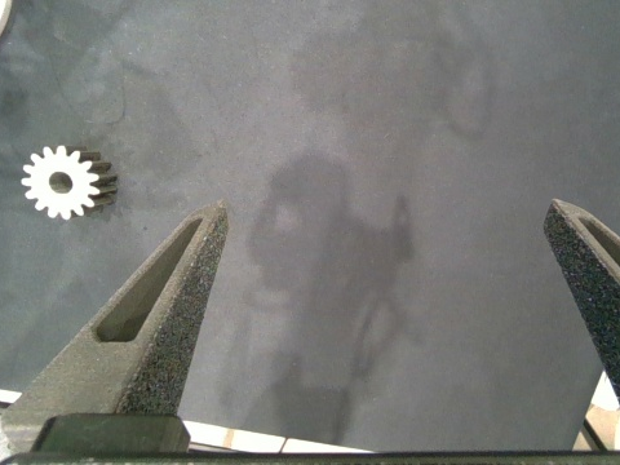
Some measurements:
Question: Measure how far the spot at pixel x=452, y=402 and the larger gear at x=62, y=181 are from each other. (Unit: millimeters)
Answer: 364 mm

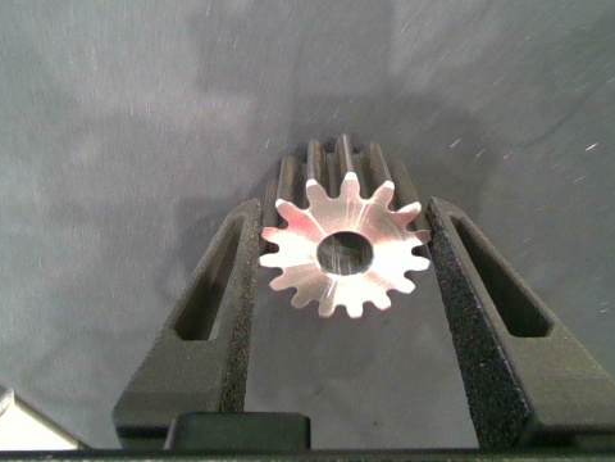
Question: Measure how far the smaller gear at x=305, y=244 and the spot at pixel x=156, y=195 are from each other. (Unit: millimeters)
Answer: 64 mm

